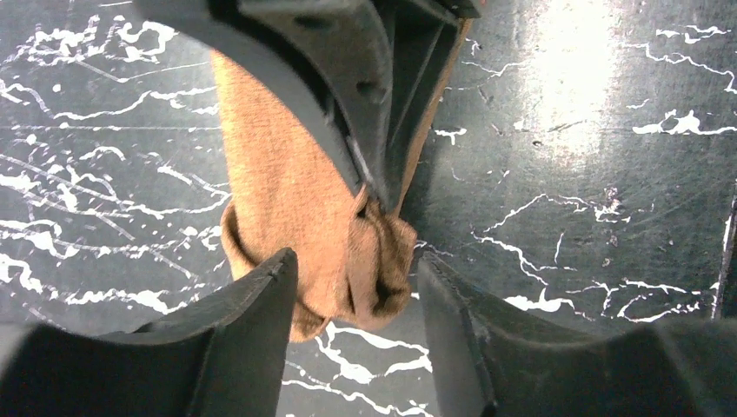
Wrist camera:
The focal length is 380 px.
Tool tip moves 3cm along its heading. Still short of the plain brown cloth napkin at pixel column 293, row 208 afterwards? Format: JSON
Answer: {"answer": true}
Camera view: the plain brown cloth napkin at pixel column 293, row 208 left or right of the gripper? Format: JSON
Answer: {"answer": "left"}
